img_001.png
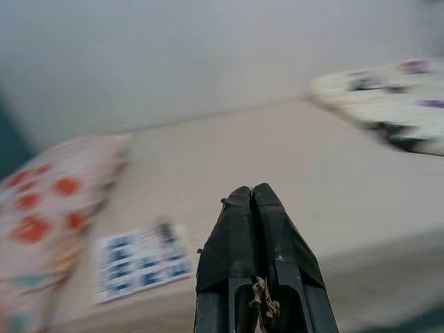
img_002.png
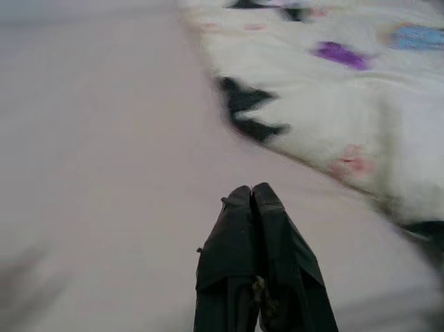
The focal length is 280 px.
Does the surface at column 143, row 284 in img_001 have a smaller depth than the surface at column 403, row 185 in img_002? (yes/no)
no

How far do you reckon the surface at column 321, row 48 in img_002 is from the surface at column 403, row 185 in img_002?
33.2cm

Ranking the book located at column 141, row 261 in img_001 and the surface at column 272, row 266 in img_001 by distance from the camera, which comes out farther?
the book located at column 141, row 261 in img_001

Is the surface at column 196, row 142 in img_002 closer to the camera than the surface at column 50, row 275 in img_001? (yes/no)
yes

